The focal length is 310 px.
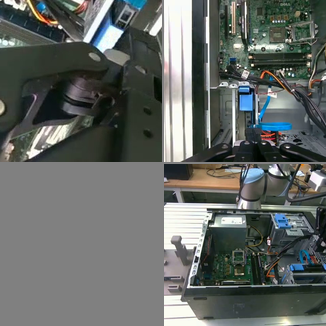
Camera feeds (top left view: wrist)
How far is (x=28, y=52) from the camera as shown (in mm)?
96

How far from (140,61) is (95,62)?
0.032m

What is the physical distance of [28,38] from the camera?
370mm

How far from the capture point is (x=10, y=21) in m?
0.343

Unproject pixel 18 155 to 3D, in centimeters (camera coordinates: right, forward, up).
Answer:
(-8.9, 46.0, -10.7)

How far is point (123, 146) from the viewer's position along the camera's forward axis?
74 millimetres

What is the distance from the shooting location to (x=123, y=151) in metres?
0.072

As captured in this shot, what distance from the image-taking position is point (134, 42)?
14.8 centimetres

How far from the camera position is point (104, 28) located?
0.220 metres

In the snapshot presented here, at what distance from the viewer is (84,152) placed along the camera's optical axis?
76 millimetres

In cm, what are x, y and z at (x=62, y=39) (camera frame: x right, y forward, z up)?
(-2.0, 36.1, 4.8)

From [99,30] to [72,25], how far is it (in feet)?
0.250

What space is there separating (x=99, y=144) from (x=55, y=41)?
0.290 metres

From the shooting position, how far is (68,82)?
106 millimetres

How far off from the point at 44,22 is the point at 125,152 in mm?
301

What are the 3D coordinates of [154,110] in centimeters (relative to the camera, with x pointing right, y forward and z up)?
(2.2, 9.1, -0.9)
